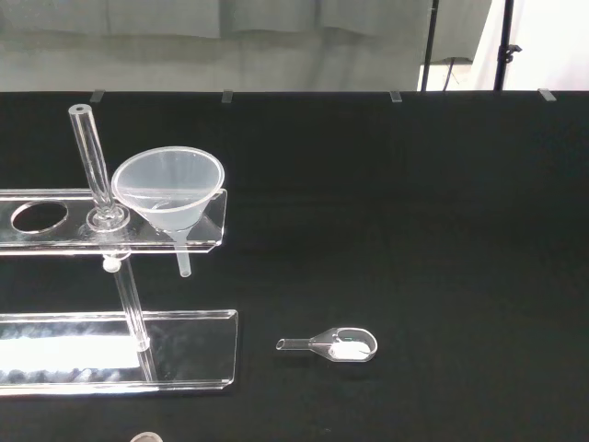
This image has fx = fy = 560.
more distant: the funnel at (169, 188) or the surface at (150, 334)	surface at (150, 334)
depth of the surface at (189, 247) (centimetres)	46.0
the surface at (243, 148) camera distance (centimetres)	89.8
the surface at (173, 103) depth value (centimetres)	98.6
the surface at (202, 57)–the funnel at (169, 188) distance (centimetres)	93.0
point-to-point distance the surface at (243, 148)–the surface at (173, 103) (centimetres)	18.1
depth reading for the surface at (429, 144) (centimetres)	91.6
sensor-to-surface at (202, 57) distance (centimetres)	134.6
